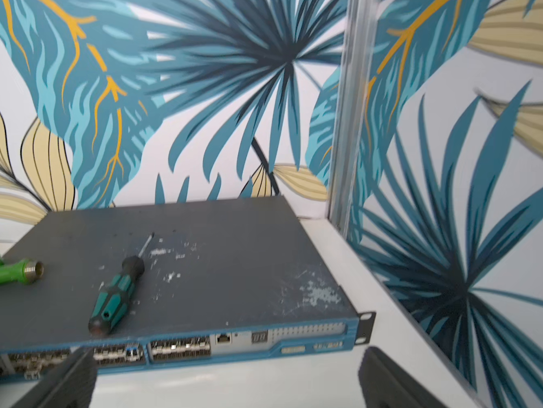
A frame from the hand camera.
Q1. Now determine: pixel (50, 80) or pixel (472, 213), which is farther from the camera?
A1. pixel (50, 80)

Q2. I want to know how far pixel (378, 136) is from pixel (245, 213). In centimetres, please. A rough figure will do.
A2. 24

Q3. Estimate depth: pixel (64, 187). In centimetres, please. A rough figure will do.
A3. 45

